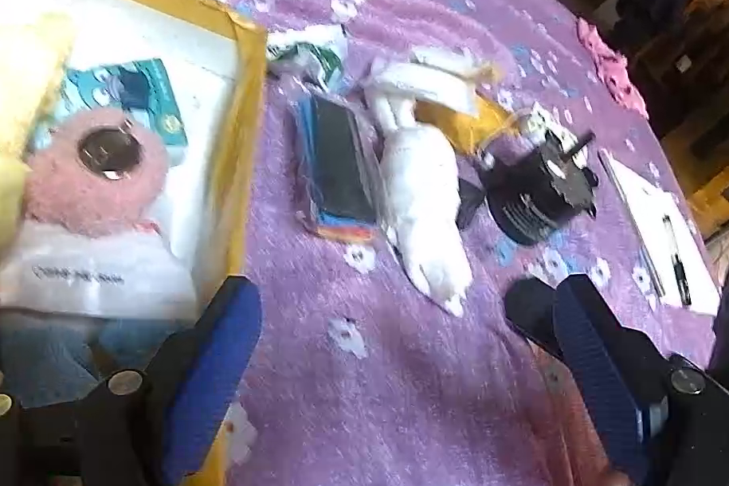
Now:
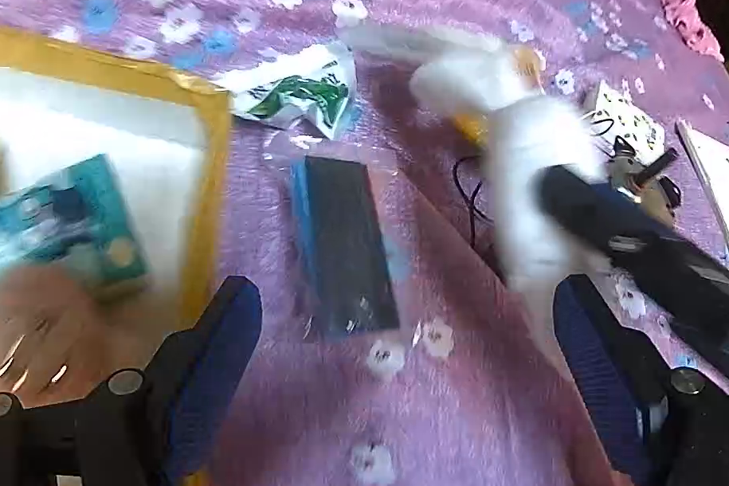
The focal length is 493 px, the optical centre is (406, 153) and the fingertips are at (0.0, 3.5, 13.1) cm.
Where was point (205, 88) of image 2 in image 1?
[249, 26]
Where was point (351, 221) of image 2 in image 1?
[343, 149]
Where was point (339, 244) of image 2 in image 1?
[332, 164]
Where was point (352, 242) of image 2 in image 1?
[344, 160]
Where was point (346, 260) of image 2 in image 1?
[336, 177]
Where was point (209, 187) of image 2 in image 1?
[244, 98]
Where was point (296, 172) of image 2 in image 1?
[303, 106]
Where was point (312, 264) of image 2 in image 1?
[310, 174]
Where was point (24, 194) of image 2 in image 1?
[97, 66]
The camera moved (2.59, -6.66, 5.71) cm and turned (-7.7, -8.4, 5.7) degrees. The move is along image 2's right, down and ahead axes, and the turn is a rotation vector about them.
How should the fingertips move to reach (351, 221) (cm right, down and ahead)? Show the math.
Same point in image 1: (343, 149)
Lens distortion: small
Without the rotation = (343, 149) rotated by (7.7, 8.4, -5.7) degrees = (412, 85)
Shift in y = 85 - 221 = -136 px
Pixels from centre = 85 - 153 = -68 px
Depth = (focal length * move down - pixels from centre * move ahead) / shift = (493 * (-6.66) - (-68) * 5.71) / (-136) = (-3283.38 - (-388.28)) / (-136) = -2895.1 / (-136) = 21.3 cm
Right of the camera = (x - centre x) * depth / focal length = (351 - 406) * 21.3 / 493 = -2.4 cm
Down from the camera = (y - centre y) * depth / focal length = (221 - 153) * 21.3 / 493 = 2.9 cm
From the fingertips = (right, down, depth) - fingertips = (-2.4, 2.9, 21.3) - (0.0, 3.5, 13.1) = (-2.4, -0.6, 8.2) cm
Between the fingers? no
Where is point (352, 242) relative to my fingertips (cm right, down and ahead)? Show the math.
Same point in image 1: (344, 160)
Lens distortion: small
Without the rotation = (344, 160) rotated by (7.7, 8.4, -5.7) degrees = (414, 96)
Shift in y = 96 - 242 = -146 px
Pixels from centre = 96 - 153 = -57 px
Depth = (focal length * move down - pixels from centre * move ahead) / shift = (493 * (-6.66) - (-57) * 5.71) / (-146) = (-3283.38 - (-325.47)) / (-146) = -2957.91 / (-146) = 20.3 cm
Right of the camera = (x - centre x) * depth / focal length = (352 - 406) * 20.3 / 493 = -2.2 cm
Down from the camera = (y - centre y) * depth / focal length = (242 - 153) * 20.3 / 493 = 3.7 cm
From the fingertips = (right, down, depth) - fingertips = (-2.2, 3.7, 20.3) - (0.0, 3.5, 13.1) = (-2.2, 0.2, 7.2) cm
Between the fingers? no
